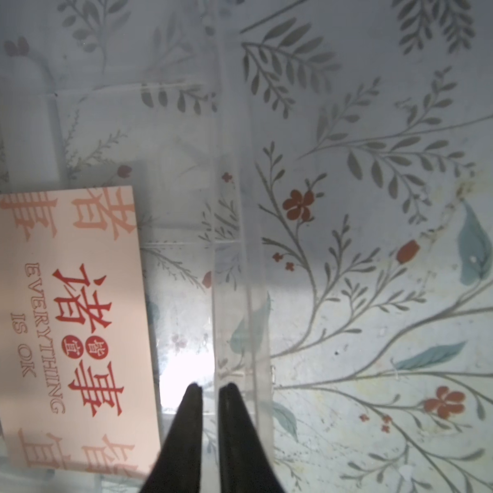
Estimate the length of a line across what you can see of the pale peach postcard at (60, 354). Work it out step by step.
True span ≈ 15.4 cm
Opposite edges: (42, 192), (73, 470)
Span in the image = sqrt((73 - 42)^2 + (470 - 192)^2) = 280 px
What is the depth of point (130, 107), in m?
0.122
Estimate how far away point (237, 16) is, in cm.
10.9
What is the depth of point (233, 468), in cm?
6.1
